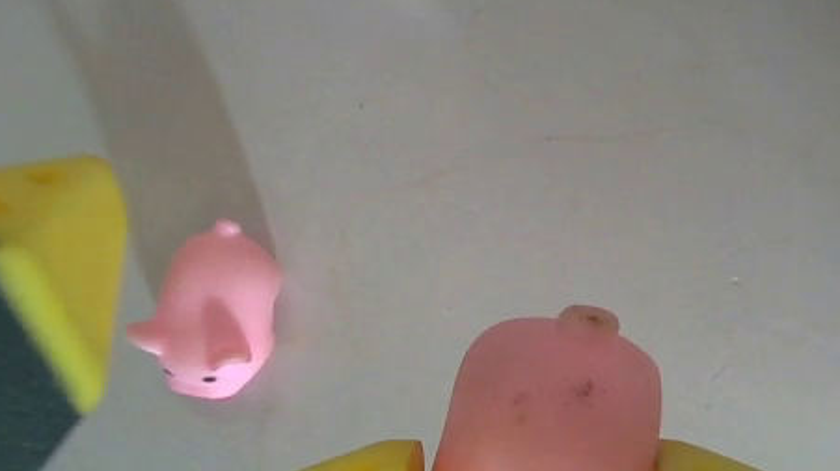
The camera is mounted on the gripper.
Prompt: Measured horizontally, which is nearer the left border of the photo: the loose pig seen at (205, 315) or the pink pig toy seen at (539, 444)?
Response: the loose pig

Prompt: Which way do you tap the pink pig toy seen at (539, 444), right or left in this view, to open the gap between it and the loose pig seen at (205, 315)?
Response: right

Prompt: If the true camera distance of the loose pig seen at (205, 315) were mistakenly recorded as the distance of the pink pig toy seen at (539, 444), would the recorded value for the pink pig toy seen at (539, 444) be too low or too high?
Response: too high

